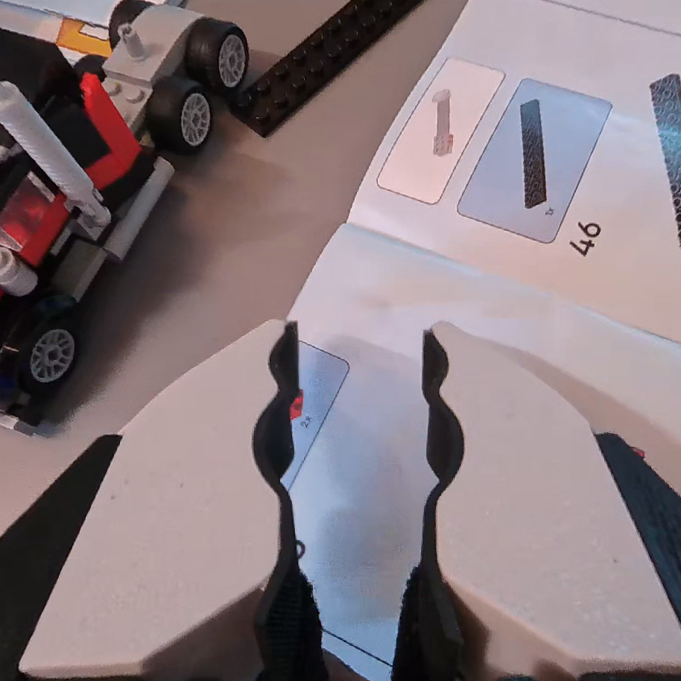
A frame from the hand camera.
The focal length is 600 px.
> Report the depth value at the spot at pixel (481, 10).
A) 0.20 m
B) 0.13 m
A
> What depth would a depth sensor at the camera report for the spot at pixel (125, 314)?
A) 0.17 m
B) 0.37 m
A
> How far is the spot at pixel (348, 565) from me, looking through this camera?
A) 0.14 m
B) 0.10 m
A
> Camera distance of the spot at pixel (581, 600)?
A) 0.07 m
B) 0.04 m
A
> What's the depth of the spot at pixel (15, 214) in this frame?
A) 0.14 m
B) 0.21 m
A
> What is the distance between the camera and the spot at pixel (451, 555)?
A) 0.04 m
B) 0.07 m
B
